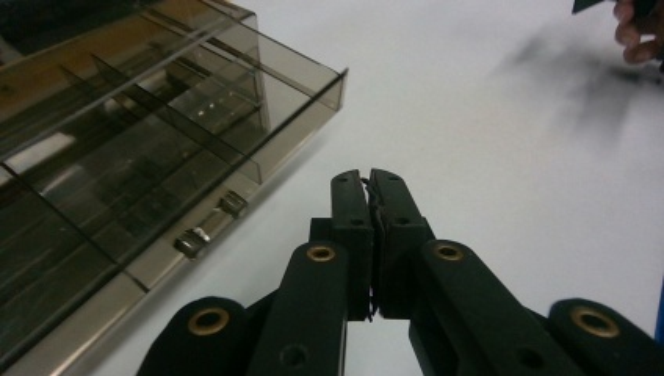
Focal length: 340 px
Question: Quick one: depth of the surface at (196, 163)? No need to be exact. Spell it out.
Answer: twenty-three centimetres

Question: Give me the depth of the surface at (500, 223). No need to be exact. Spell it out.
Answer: twenty-five centimetres

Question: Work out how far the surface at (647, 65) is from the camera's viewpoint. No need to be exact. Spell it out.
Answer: thirty-eight centimetres

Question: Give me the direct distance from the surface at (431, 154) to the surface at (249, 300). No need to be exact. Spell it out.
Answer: nineteen centimetres

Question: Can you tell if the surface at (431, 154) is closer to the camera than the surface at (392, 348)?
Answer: no

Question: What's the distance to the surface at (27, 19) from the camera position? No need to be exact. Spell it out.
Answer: twenty-three centimetres

